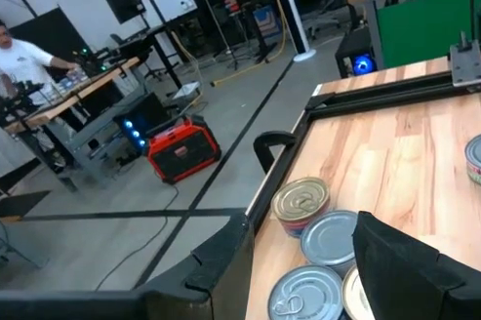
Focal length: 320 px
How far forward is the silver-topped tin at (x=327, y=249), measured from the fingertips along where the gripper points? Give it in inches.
9.0 in
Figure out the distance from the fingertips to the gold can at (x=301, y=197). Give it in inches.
13.7 in
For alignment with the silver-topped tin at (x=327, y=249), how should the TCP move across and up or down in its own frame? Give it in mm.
right by 53 mm and down by 158 mm
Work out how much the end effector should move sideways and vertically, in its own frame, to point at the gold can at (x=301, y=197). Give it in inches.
right by 1.2 in and down by 5.1 in
